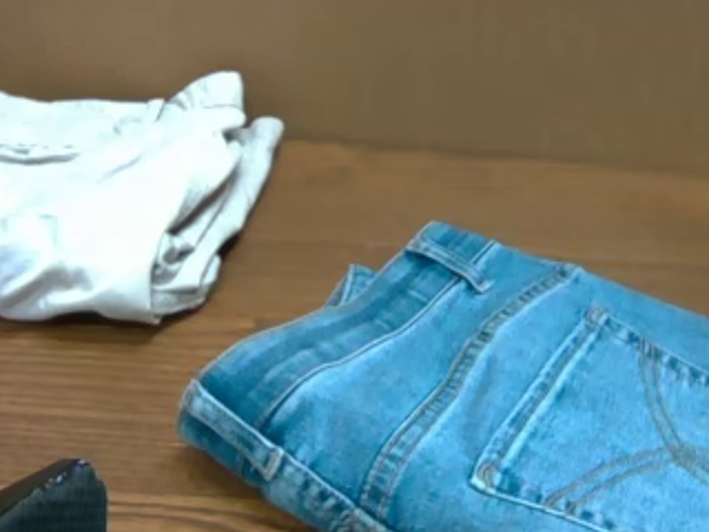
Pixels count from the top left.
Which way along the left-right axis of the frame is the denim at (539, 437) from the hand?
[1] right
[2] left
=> [1]
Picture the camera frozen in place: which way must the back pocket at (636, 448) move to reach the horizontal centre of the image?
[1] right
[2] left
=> [2]
